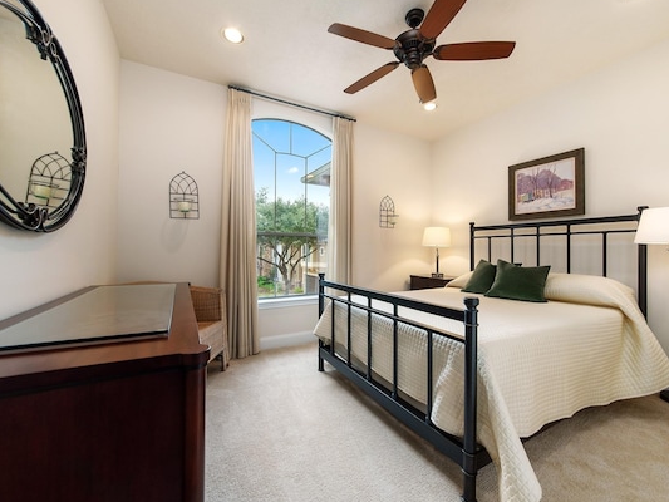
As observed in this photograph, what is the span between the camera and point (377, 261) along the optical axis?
13.1ft

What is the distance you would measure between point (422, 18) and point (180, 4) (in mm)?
1694

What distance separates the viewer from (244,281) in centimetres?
301

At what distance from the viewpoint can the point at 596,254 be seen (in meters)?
2.71

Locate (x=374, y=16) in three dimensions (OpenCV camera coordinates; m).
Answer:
(0.29, -1.69, 2.13)

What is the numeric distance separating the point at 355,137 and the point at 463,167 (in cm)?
152

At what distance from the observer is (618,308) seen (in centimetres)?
204

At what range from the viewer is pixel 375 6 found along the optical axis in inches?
80.4

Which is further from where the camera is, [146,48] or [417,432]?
[146,48]

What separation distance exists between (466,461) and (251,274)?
2.39 m

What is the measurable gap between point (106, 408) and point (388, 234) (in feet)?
12.2

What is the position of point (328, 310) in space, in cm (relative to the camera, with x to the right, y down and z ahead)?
(-5, 51, 250)

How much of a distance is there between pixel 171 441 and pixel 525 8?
2993mm

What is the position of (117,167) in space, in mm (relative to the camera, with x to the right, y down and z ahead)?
(-1907, -732, 2630)

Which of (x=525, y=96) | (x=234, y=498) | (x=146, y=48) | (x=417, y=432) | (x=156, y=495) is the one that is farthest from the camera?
(x=525, y=96)

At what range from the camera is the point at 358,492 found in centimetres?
136

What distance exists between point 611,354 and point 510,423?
1313 millimetres

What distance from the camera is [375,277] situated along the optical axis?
156 inches

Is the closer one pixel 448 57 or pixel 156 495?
pixel 156 495

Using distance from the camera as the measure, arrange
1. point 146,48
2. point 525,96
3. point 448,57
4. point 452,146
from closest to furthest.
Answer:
point 448,57 < point 146,48 < point 525,96 < point 452,146

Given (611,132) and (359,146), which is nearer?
(611,132)

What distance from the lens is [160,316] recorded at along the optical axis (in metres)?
0.97

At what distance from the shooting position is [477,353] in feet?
4.21
